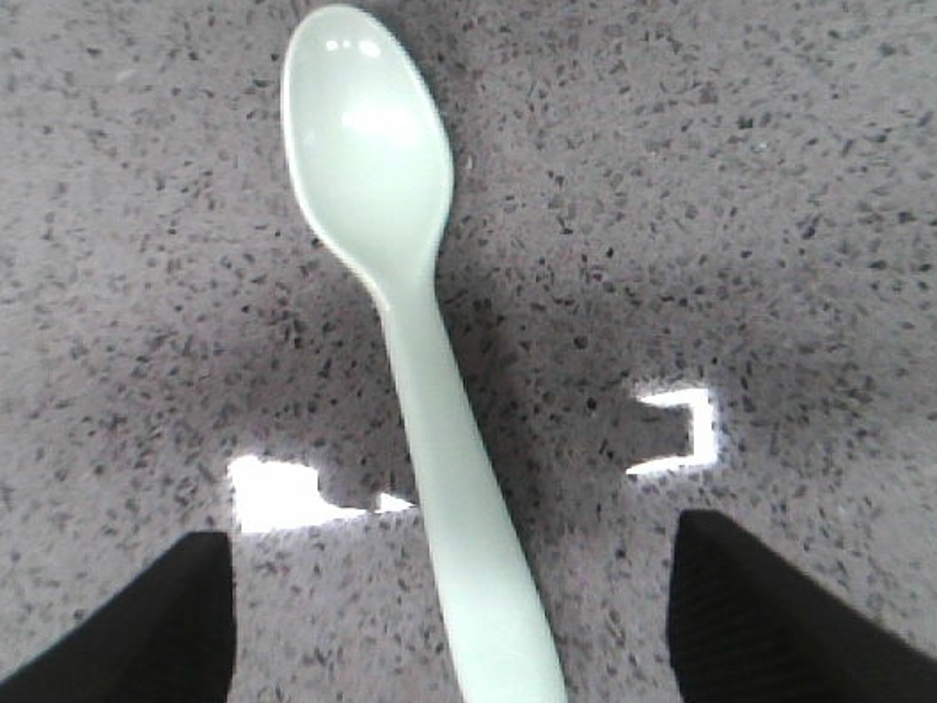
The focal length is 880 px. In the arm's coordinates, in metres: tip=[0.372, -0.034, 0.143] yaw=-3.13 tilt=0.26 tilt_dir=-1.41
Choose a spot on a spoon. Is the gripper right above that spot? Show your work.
Spoon: at (364, 134)
Going straight down, the gripper lands at: (455, 475)
Gap right in the image ≈ -0.019 m
Gap up in the image ≈ 0.066 m
Image right, in the arm's axes = (cos(yaw), sin(yaw)) = (cos(-3.13), sin(-3.13)) = (-1.000, -0.012)
Image up, in the arm's axes = (-sin(yaw), cos(yaw)) = (0.012, -1.000)
Move = gap right × image right + gap up × image up = -0.019 × (-1.000, -0.012) + 0.066 × (0.012, -1.000) = (0.020, -0.066) m
Goal = tip + move = (0.372, -0.034) + (0.020, -0.066) = (0.392, -0.100) m
Length of the move = √(0.020² + (-0.066)²) = 0.069 m
Lined up (within 0.02 m)? 0.069 ≥ 0.02, so no
